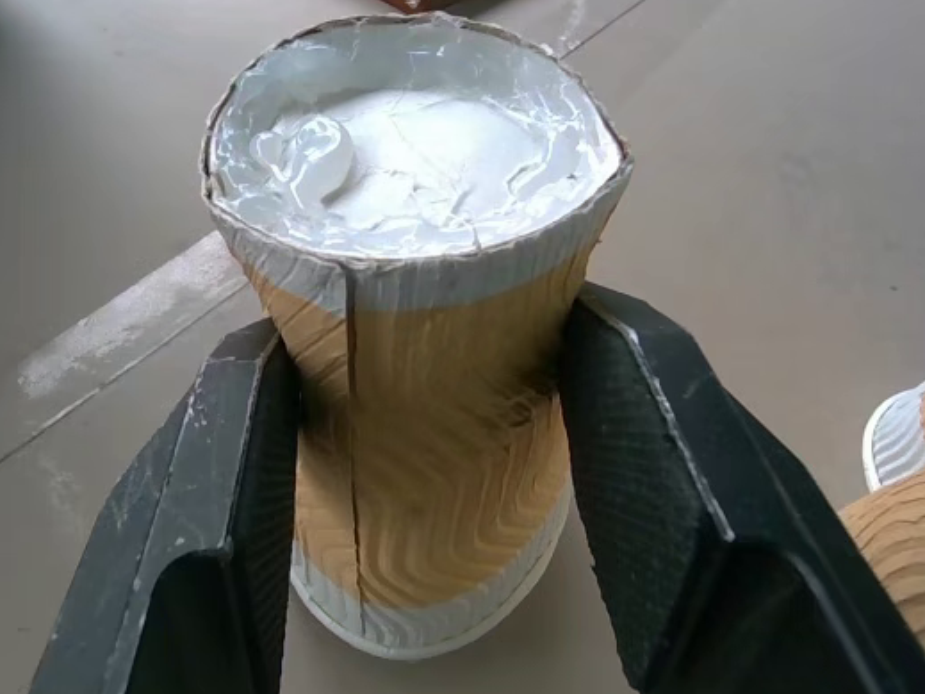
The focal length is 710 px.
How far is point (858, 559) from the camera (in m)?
0.059
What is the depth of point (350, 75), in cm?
10.9
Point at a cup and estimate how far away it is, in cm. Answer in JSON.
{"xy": [414, 341], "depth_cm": 8.1}
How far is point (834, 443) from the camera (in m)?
0.174
